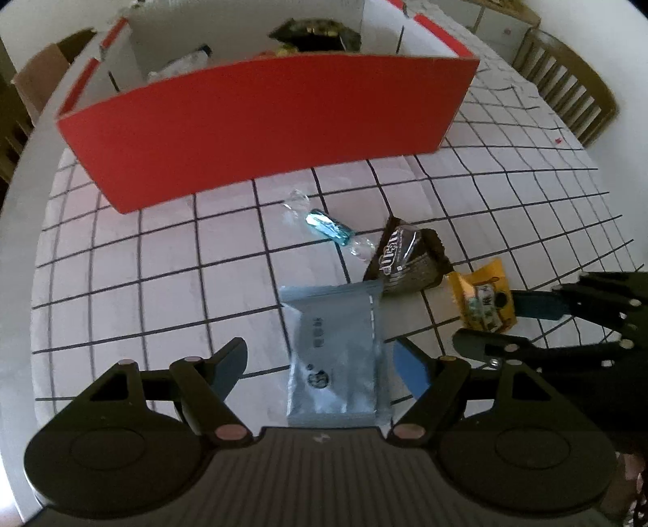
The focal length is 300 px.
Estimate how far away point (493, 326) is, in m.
0.167
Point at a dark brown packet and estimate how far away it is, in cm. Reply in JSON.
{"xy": [405, 259], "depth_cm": 17.2}
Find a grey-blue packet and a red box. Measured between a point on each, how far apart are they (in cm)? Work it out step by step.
Grey-blue packet: pixel (335, 348), depth ≈ 15.8 cm
Red box: pixel (259, 121), depth ≈ 17.0 cm
Difference in the image plane ≈ 14.1 cm
Depth difference = 17.0 - 15.8 = 1.2 cm
Straight-line distance = √(difference in the image plane² + depth difference²) = √(14.1² + 1.2²) = 14.2 cm
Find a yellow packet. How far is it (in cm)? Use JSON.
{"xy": [484, 302], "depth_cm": 16.7}
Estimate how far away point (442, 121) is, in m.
0.211
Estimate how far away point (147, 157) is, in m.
0.164
